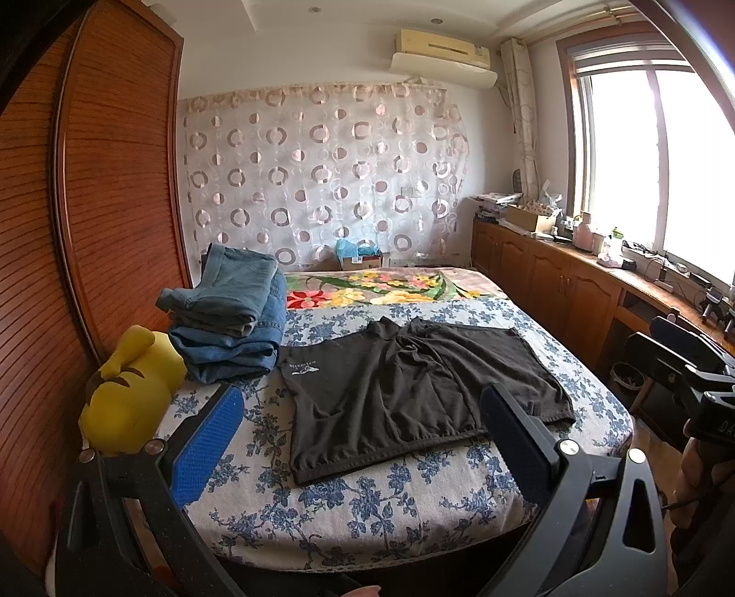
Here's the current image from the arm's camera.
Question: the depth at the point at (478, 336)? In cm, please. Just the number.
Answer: 47.0

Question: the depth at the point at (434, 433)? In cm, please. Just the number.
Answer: 28.4

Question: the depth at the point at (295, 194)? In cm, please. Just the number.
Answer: 185.6

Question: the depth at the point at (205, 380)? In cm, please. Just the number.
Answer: 35.3

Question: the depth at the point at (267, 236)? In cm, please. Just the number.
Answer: 195.4

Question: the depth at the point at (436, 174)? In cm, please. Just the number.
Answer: 190.3

